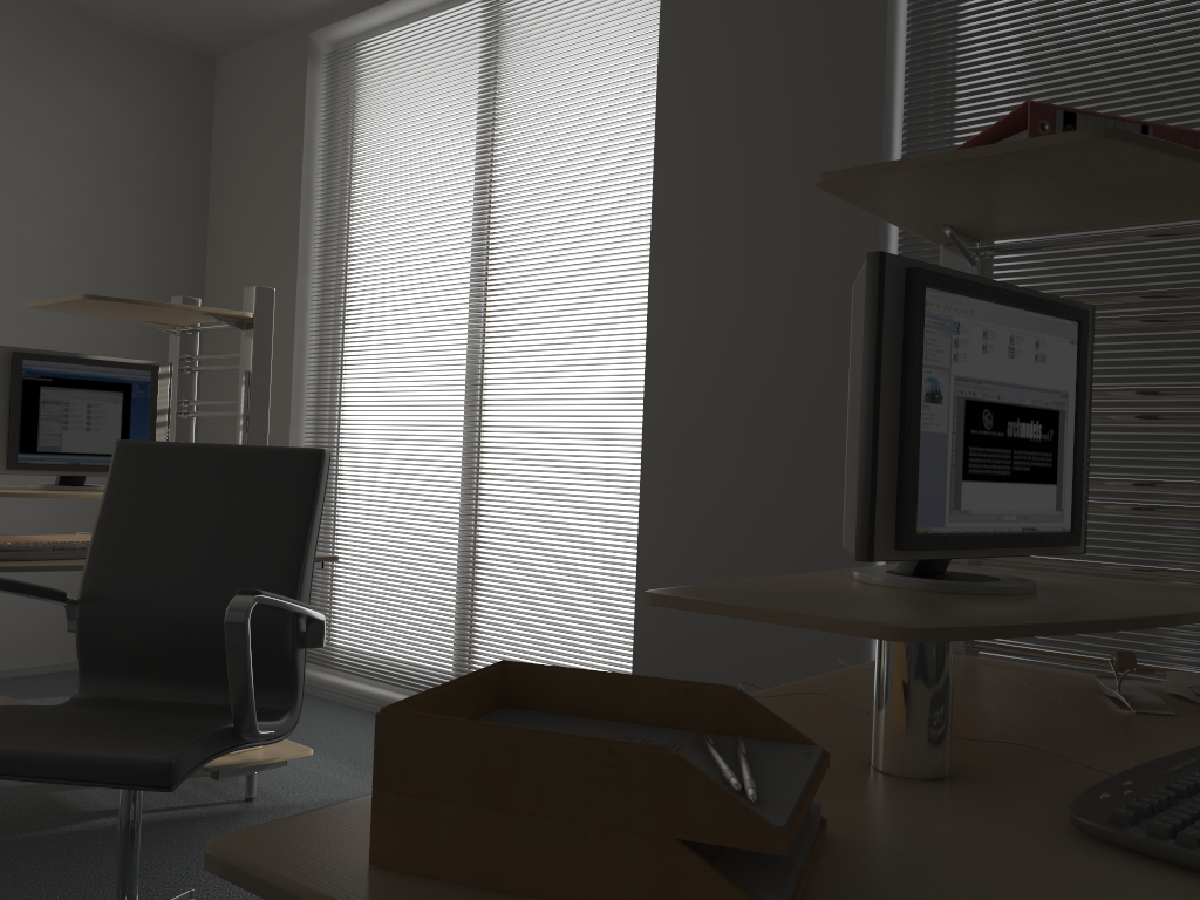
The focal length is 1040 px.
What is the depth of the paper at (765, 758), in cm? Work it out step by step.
Edge pixels: (491, 712), (793, 819)
Physical size ≈ 25.5 cm
Apparent size = √((793 - 491)² + (819 - 712)²) = 320 px
Depth = focal length · physical size / apparent size = 1040 · 25.5 / 320 = 82.9 cm
